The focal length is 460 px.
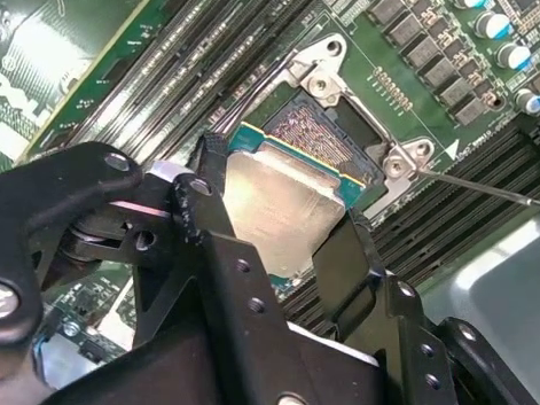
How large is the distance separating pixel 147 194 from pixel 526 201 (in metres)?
0.167

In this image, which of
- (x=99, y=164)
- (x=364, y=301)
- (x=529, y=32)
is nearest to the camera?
(x=99, y=164)

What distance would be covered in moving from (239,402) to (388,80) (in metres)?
0.144

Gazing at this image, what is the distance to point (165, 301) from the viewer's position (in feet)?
0.313

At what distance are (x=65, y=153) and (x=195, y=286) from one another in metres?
0.041

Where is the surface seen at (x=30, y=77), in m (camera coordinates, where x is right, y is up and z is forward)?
(-0.090, 0.047, 0.169)

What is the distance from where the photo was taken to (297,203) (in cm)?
14.4

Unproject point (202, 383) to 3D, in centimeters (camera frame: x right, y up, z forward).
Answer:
(-1.0, -2.7, 6.6)

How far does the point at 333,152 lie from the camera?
18.4 cm

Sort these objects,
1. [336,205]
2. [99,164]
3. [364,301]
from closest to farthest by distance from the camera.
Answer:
[99,164], [364,301], [336,205]

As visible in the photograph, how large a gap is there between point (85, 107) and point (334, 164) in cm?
9.7

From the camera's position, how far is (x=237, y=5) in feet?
0.524

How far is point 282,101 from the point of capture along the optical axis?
0.177 meters

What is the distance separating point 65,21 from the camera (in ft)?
0.527

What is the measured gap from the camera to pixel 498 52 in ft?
0.567

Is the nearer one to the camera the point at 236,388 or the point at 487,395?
the point at 236,388

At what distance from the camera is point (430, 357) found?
93mm

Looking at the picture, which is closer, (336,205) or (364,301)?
(364,301)

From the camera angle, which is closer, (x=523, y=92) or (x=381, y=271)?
(x=381, y=271)

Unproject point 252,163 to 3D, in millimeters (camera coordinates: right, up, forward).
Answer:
(-5, 11, 136)

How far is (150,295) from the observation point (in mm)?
103

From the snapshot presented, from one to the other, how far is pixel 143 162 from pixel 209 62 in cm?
4.8

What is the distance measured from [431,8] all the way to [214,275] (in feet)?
0.444
